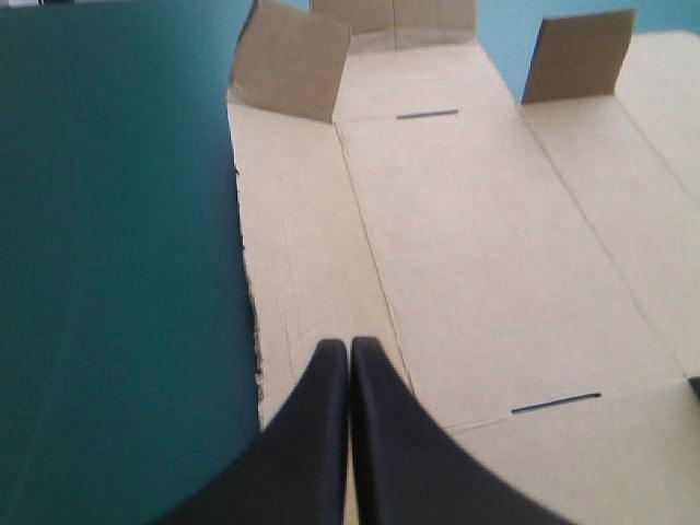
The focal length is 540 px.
What is the distance between the camera and point (428,108)? Measure in mm. ~523 mm.
Along the viewing direction, how far away is point (310,117)? Measure in mm. ~501 mm.
Using depth, how far is point (629,300) from point (89,441)? Measure in mm. ~372 mm.
Could you work out the distance between point (310,117) and point (603,471)? Measure in mm. ~358 mm.
How far is point (258,237) located from point (428,108)? Measure in mm. ~221 mm.
Along the viewing direction, how far away is point (603,471)? Measure in mm. ~324 mm.
Tell me the distance from the viewpoint to point (629,300). Measure in mm. ~400 mm.
Out of point (89,441) and point (258,237), which one is the farther away? Point (258,237).
